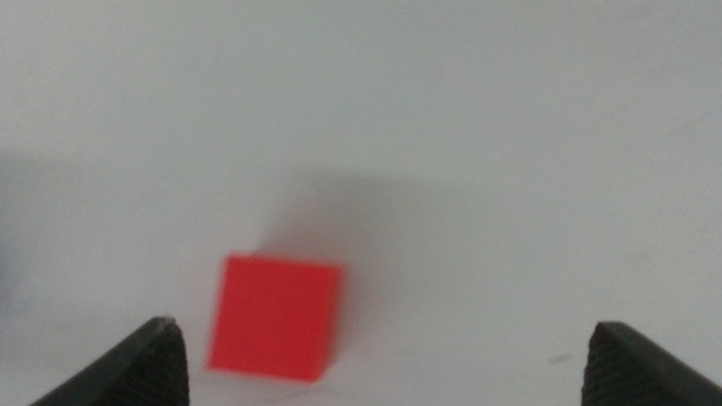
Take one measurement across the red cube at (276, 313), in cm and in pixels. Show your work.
Actual size ≈ 4.8 cm
Edge pixels: (268, 377), (285, 256)
Apparent size = sqrt((285 - 268)^2 + (377 - 256)^2) = 122 px
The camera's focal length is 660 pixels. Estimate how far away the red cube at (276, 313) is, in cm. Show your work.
Distance = focal length * actual size / apparent size = 660 * 4.8 / 122 = 26.0 cm
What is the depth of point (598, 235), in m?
0.321
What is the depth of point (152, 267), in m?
0.337
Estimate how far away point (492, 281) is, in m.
0.323
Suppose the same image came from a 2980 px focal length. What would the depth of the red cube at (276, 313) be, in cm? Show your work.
Distance = focal length * actual size / apparent size = 2980 * 4.8 / 122 = 117.2 cm
